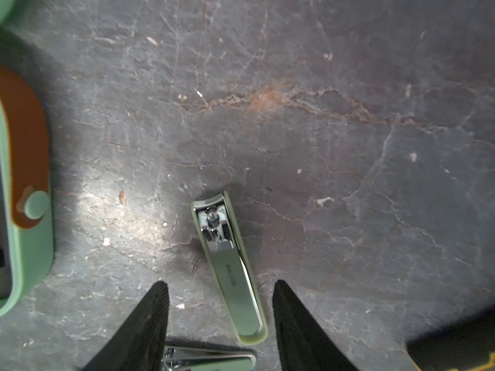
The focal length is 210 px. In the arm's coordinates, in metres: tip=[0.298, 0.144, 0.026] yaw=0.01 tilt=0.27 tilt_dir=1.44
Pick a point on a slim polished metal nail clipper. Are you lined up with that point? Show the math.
Slim polished metal nail clipper: pixel (227, 263)
Spot straight below the gripper: (221, 276)
Gap right in the image: about 0.004 m
Gap up in the image: about 0.008 m
Image right, in the arm's axes = (cos(yaw), sin(yaw)) = (cos(0.01), sin(0.01)) = (1.000, 0.010)
Image up, in the arm's axes = (-sin(yaw), cos(yaw)) = (-0.010, 1.000)
Move = gap right * image right + gap up * image up = 0.004 * (1.000, 0.010) + 0.008 * (-0.010, 1.000) = (0.004, 0.008) m
Target = tip + move = (0.298, 0.144) + (0.004, 0.008) = (0.302, 0.152) m
Length of the move = sqrt(0.004^2 + 0.008^2) = 0.009 m
Lined up (within 0.02 m)? 0.009 < 0.02, so yes
